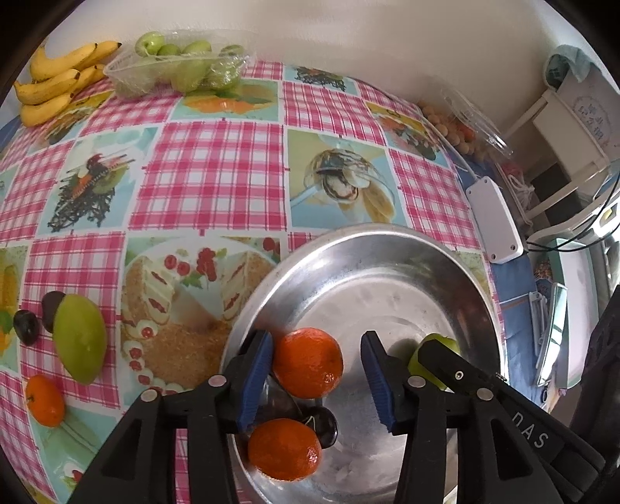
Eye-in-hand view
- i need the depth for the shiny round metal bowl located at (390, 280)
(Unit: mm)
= 185
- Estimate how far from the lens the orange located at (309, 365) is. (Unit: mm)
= 116
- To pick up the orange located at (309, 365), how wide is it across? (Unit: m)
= 0.039
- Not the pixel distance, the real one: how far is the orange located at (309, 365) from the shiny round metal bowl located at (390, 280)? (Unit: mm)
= 103
